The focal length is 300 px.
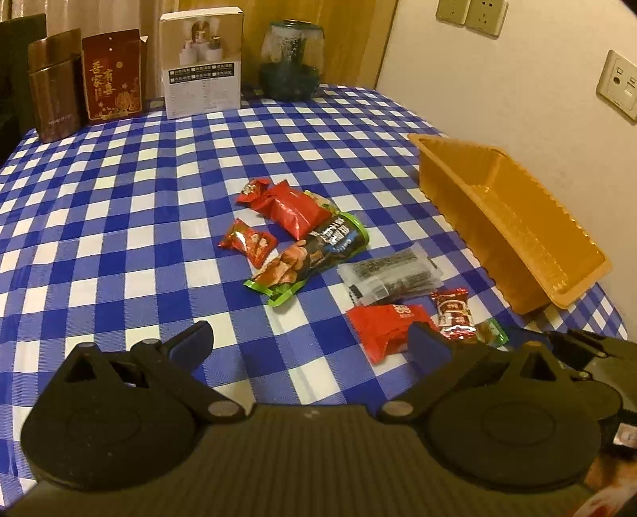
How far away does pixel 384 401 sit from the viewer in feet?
0.587

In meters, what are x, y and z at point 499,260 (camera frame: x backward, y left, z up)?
(-0.252, -0.188, -0.009)

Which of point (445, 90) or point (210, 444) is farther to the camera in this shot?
point (445, 90)

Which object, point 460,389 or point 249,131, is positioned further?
point 249,131

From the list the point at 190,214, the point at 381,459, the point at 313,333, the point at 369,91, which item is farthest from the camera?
the point at 369,91

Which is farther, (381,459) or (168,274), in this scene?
(168,274)

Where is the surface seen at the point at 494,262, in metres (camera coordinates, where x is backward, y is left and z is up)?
(-0.262, -0.189, -0.011)

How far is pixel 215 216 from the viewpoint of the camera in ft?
0.936

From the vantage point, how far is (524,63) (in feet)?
1.101

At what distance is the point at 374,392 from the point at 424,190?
0.272 m

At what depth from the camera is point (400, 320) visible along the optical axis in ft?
0.655

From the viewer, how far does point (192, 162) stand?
34.6 centimetres

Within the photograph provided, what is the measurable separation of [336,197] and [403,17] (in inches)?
23.30

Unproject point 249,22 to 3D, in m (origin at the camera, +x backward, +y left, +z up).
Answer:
(-0.465, 0.126, 0.468)

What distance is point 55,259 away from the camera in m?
0.207

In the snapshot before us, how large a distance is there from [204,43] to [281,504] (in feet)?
1.711

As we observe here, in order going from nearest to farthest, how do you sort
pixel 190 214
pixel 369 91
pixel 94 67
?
pixel 190 214, pixel 94 67, pixel 369 91

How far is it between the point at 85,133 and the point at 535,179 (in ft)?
2.434

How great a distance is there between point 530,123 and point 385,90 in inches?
16.38

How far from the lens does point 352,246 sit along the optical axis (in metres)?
0.259

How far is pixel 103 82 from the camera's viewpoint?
13.80 inches

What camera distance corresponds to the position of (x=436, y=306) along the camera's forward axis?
0.794 feet

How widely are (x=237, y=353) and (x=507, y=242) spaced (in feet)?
0.794
